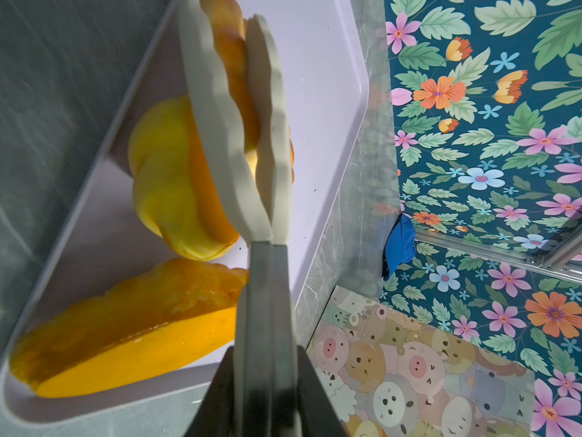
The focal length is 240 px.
What's the camera's distance to point 318,364?
(A) 41.0 cm
(B) 189.0 cm
(C) 88.0 cm
=> A
What's the camera's distance to point 418,338?
(A) 5.6 cm
(B) 10.6 cm
(C) 38.4 cm
(D) 20.1 cm
=> C
What's the camera's distance to point 310,185?
(A) 30.2 cm
(B) 17.4 cm
(C) 10.1 cm
=> A
